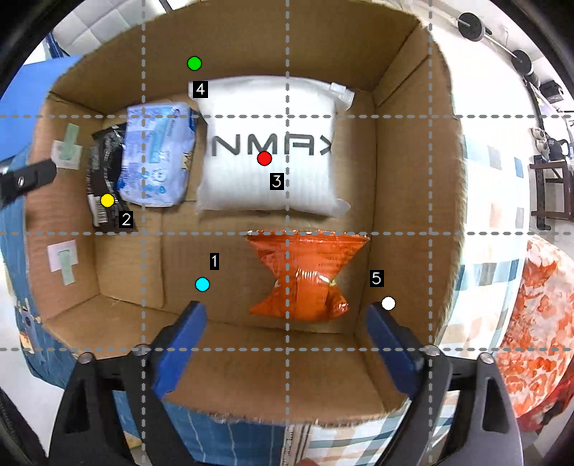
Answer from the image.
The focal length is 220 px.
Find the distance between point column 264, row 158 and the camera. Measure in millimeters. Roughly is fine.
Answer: About 118 mm from the camera.
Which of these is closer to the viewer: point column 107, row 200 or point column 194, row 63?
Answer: Point column 194, row 63 is closer.
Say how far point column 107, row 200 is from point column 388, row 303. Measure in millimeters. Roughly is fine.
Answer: It comes to 265 mm.
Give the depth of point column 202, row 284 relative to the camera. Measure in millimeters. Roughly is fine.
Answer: Depth: 192 mm.
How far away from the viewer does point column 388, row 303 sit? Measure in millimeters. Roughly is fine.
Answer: About 136 mm.
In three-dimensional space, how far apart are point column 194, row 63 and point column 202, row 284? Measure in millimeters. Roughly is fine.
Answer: About 195 mm apart.
